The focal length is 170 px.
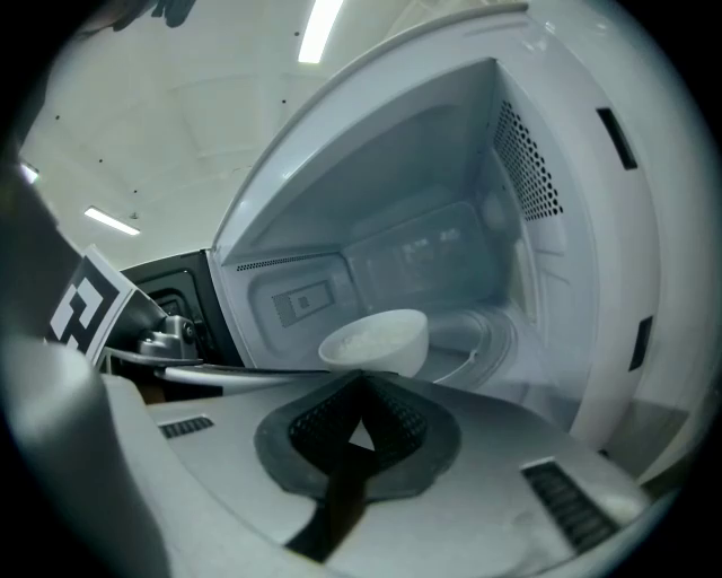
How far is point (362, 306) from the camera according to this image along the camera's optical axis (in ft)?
1.289

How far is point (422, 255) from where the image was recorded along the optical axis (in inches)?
12.09

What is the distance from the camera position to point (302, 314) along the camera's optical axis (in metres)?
0.290

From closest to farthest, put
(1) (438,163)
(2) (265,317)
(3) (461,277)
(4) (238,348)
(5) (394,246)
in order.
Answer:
(1) (438,163)
(4) (238,348)
(2) (265,317)
(3) (461,277)
(5) (394,246)

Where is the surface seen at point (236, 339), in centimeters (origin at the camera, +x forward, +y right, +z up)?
(17.5, -15.4, -6.4)

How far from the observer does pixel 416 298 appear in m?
0.336

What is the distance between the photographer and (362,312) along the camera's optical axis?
1.281 ft

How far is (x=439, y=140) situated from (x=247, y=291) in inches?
9.67

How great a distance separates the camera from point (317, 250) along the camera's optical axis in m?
0.304

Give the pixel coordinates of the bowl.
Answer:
[378,335]

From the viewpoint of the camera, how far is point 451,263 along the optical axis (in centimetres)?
28.3

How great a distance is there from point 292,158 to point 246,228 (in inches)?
2.81

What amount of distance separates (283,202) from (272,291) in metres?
0.176

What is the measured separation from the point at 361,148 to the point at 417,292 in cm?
29.4

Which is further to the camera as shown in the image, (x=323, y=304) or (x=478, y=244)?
(x=323, y=304)

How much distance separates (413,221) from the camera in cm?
29.4

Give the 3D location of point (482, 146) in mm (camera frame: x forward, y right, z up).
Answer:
(85, 85, 100)

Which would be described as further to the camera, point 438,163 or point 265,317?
point 265,317
